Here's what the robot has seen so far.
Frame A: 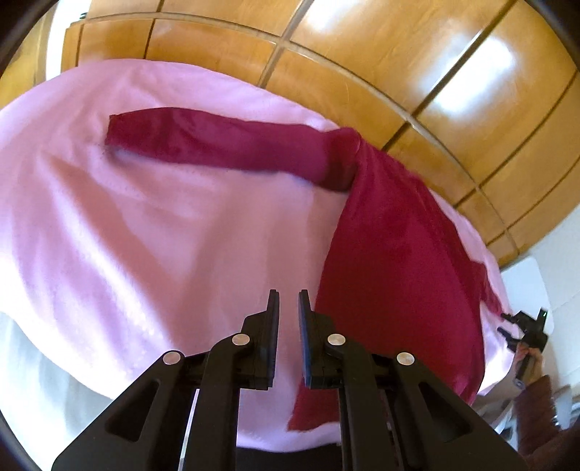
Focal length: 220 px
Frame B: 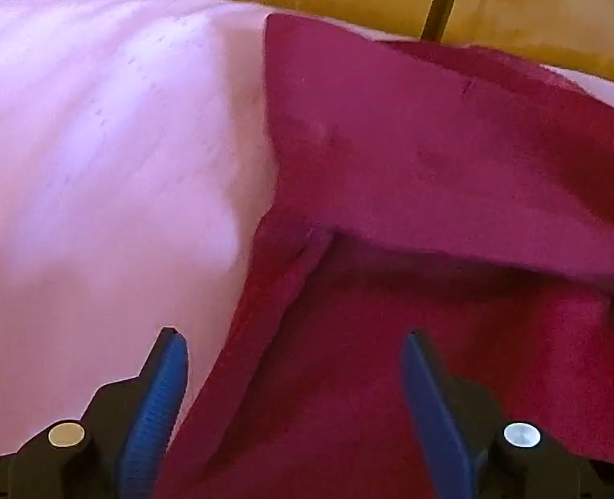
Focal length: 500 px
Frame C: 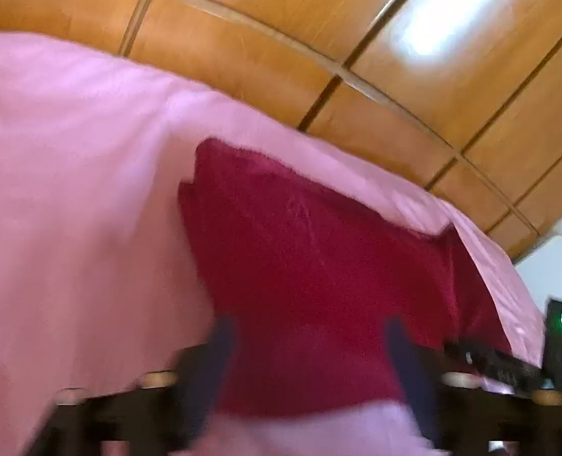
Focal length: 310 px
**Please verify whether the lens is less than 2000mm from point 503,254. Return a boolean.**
true

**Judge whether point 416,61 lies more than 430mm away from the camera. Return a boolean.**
true

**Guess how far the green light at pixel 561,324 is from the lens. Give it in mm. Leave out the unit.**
220

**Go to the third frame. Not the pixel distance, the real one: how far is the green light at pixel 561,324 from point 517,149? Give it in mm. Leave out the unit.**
714

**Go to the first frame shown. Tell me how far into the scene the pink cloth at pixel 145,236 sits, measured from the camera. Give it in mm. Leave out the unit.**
173

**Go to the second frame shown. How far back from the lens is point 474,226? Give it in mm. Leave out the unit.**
204

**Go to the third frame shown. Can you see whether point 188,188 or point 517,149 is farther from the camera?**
point 517,149

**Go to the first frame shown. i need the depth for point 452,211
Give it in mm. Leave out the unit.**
646

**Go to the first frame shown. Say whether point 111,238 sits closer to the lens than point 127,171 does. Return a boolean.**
true

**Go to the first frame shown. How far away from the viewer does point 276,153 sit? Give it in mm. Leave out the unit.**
294

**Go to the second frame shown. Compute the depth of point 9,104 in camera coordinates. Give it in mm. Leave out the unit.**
258

